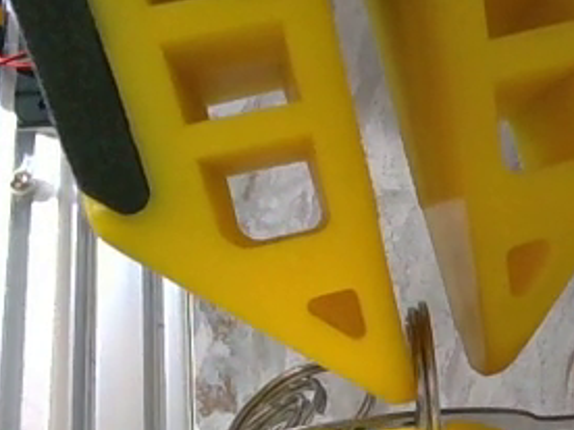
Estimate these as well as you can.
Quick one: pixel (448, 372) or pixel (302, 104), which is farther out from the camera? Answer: In this photo, of pixel (302, 104) and pixel (448, 372), the more distant one is pixel (448, 372).
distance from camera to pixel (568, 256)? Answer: The camera sees pixel (568, 256) at a depth of 3.2 inches.
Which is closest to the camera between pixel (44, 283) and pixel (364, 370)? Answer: Measured from the camera, the closer of pixel (44, 283) and pixel (364, 370) is pixel (364, 370).
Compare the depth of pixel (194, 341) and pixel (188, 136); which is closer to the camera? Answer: Of pixel (194, 341) and pixel (188, 136), the camera is closer to pixel (188, 136).
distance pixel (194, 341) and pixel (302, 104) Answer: The straight-line distance between pixel (194, 341) and pixel (302, 104) is 12.8 inches.
